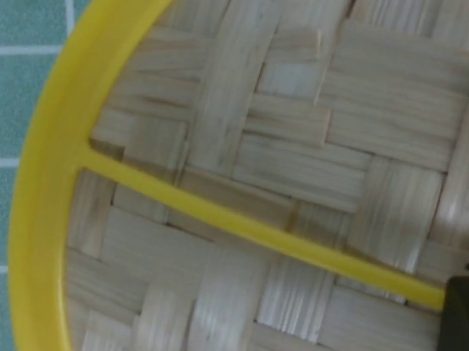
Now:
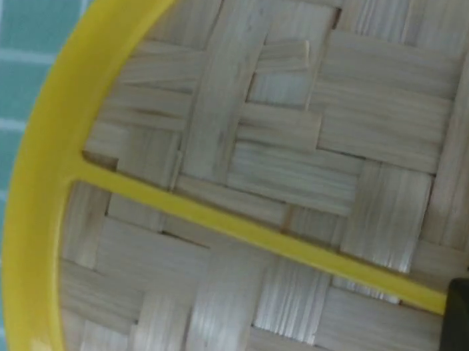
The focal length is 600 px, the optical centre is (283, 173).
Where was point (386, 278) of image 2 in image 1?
moved
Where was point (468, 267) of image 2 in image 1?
moved
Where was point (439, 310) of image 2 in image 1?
moved
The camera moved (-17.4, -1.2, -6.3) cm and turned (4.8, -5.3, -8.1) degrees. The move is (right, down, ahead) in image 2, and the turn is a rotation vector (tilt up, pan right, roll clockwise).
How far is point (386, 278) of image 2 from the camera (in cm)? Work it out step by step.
Same point in image 1: it moved, so can't triangulate
Depth ~ 14.0 cm
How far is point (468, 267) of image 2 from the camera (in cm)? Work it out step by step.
Same point in image 1: it moved, so can't triangulate
Depth ~ 13.6 cm
